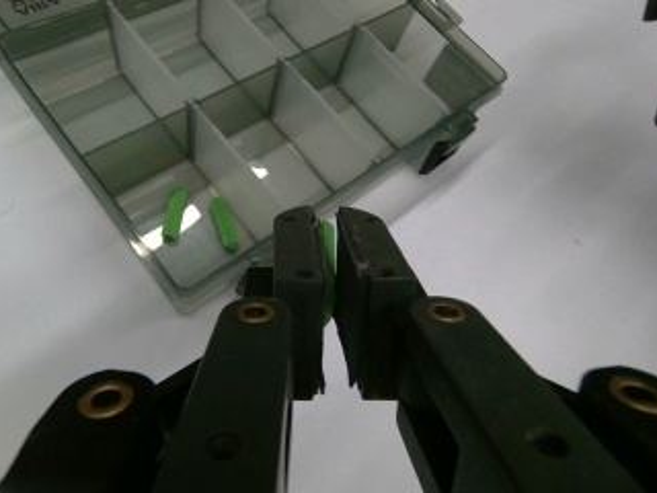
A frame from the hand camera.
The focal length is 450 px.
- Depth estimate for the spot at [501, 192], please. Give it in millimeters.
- 256 mm
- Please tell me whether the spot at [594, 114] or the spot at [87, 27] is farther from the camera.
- the spot at [594, 114]
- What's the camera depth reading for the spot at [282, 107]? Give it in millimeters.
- 215 mm
